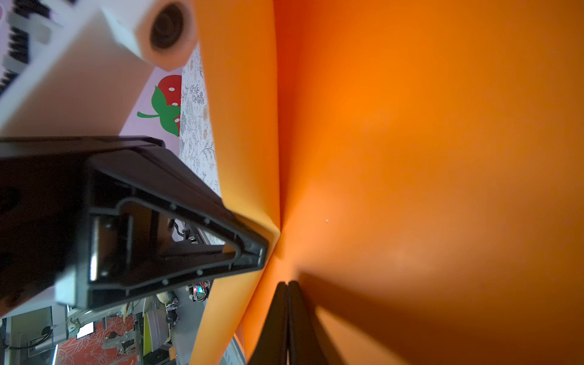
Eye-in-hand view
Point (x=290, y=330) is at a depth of 7 centimetres.
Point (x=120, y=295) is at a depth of 9 centimetres.
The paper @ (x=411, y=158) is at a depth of 5 centimetres.
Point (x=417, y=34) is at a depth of 5 centimetres.
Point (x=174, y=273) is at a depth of 9 centimetres.
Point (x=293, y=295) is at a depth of 8 centimetres.
